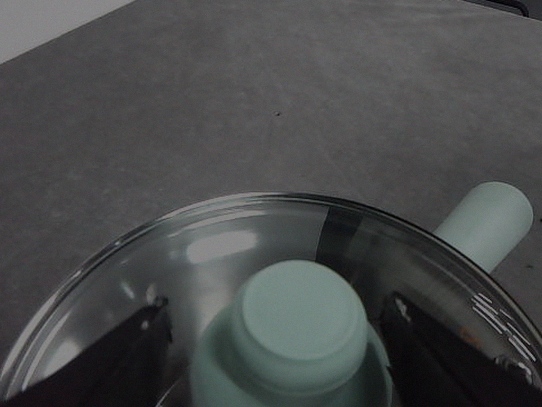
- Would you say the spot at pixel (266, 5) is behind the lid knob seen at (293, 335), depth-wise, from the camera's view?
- Yes
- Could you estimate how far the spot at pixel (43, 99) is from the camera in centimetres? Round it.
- 49cm
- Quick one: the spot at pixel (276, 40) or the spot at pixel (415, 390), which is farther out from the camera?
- The spot at pixel (276, 40)
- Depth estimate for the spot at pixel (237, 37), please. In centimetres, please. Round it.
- 60cm
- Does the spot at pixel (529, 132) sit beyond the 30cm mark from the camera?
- Yes
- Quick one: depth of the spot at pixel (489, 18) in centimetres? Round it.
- 65cm
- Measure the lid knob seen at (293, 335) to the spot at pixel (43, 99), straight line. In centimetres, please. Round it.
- 47cm
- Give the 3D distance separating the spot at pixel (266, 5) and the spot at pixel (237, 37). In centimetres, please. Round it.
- 10cm
